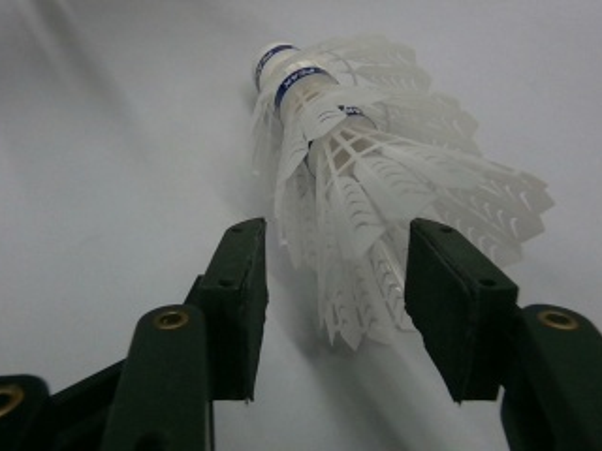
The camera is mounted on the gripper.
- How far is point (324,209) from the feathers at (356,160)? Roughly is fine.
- 18 mm
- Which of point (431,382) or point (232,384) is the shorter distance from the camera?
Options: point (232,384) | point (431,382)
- point (232,384)
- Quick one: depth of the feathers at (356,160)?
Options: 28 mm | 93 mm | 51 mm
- 93 mm
